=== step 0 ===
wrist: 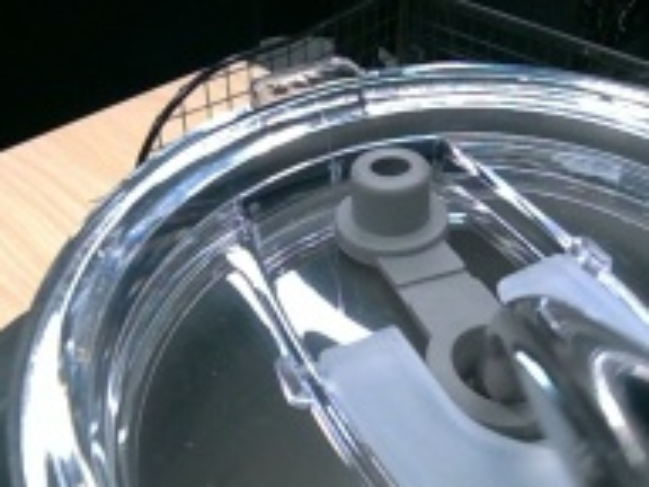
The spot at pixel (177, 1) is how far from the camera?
1.52m.
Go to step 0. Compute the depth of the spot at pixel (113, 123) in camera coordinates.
0.63m.
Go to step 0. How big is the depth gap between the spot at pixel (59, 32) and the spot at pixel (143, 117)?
0.71m.
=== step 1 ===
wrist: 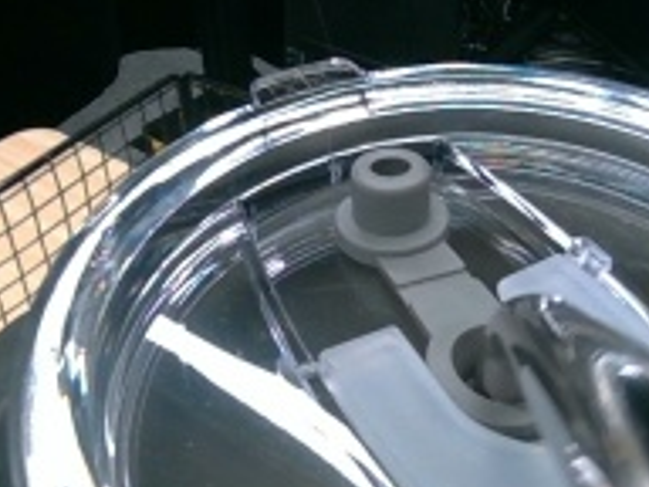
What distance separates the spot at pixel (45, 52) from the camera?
1.46m.
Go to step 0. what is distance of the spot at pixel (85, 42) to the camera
1.39m.
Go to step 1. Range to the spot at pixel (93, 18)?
1.54m.
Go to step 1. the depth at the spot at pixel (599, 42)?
1.84m.
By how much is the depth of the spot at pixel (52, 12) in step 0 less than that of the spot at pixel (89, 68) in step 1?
0.24m.
